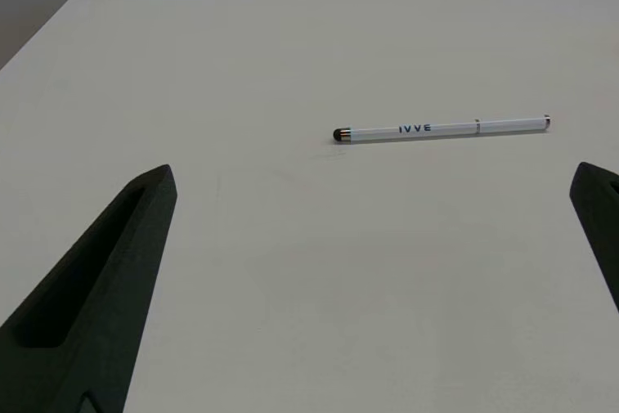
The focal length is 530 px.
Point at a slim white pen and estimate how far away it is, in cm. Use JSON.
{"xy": [531, 124], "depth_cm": 34.4}
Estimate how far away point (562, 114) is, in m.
0.362
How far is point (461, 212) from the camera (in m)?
0.290
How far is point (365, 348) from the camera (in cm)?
22.6
